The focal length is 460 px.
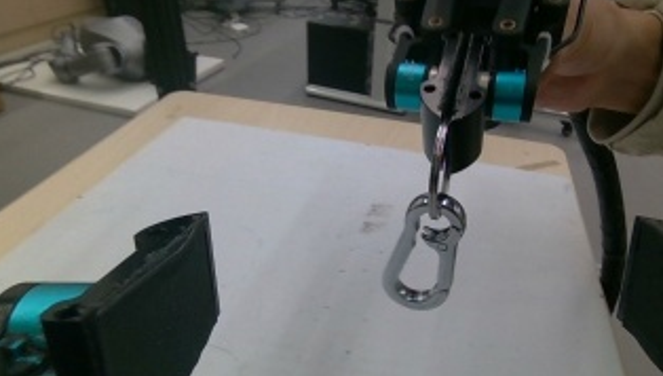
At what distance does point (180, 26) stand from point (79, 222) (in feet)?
3.606

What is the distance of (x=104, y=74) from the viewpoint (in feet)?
7.978

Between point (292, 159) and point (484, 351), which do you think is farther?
point (292, 159)

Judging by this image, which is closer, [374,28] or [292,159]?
[292,159]

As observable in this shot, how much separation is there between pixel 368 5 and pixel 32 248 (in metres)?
3.966

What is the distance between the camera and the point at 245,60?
2870 mm

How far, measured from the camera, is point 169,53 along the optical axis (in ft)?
4.554

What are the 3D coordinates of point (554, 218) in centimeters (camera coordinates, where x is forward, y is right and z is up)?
(46.8, 23.8, -3.3)

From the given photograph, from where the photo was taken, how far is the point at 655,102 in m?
0.255

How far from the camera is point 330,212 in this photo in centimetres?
47.0

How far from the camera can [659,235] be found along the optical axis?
80mm

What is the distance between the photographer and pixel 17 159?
1851mm

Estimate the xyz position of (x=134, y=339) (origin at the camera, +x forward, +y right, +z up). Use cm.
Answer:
(6.6, -2.8, -2.1)

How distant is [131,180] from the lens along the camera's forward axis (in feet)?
1.673

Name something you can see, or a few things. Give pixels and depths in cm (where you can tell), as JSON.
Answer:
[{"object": "white mat", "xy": [273, 275], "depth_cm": 39.5}, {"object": "silver carabiner", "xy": [423, 260], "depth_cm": 41.2}, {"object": "small metal ring", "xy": [438, 157]}]

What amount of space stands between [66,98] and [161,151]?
6.484 ft

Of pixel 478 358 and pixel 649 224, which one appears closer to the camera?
pixel 649 224

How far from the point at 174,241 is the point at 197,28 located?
358.3 cm
